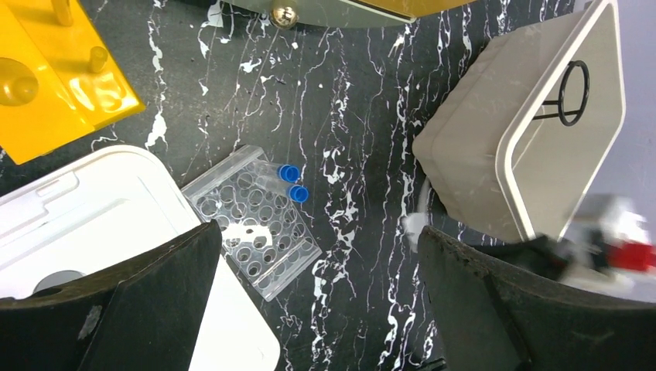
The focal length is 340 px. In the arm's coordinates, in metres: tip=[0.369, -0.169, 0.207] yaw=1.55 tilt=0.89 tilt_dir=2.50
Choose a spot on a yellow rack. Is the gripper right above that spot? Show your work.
Yellow rack: pixel (54, 77)
Where the gripper would land: (197, 175)
Error right in the picture ≈ -0.090 m
Error up in the picture ≈ 0.068 m
Picture right, in the arm's axes = (cos(yaw), sin(yaw)) = (cos(1.55), sin(1.55)) = (0.021, 1.000)
Picture up, in the arm's axes = (-sin(yaw), cos(yaw)) = (-1.000, 0.021)
Move = error right × picture right + error up × picture up = -0.090 × (0.021, 1.000) + 0.068 × (-1.000, 0.021) = (-0.070, -0.089) m
Goal = tip + move = (0.369, -0.169) + (-0.070, -0.089) = (0.299, -0.258) m
Distance to move = √((-0.070)² + (-0.089)²) = 0.113 m
Lined up (within 0.02 m)? 0.113 ≥ 0.02, so no
